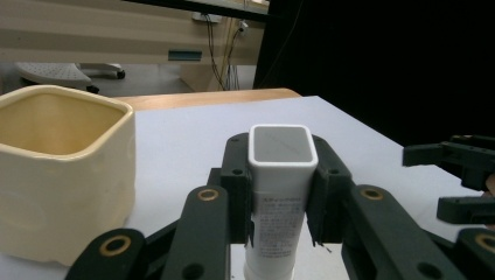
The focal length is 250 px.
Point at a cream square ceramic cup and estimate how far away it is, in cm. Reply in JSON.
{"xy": [68, 127], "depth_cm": 21.1}
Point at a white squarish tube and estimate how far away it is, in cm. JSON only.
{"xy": [283, 156], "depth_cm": 8.8}
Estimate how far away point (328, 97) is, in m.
1.40
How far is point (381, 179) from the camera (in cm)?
39.9
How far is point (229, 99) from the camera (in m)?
0.57
